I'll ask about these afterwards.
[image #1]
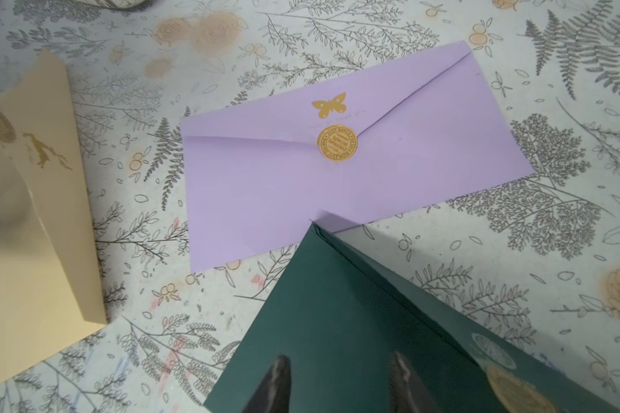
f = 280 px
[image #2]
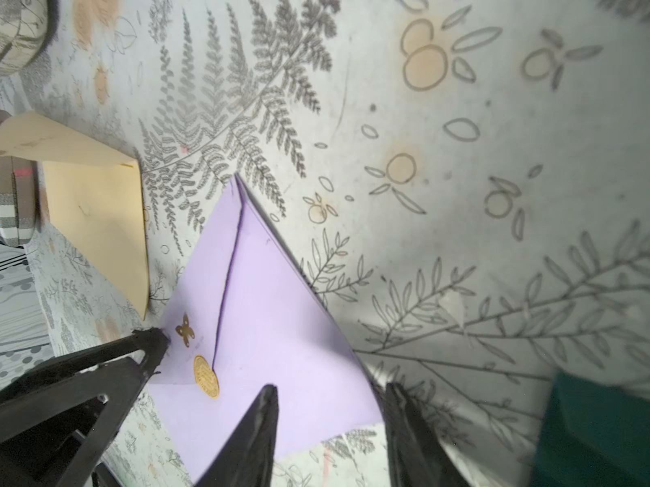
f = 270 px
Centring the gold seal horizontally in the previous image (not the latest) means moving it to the left.
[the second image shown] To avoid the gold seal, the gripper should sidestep right.
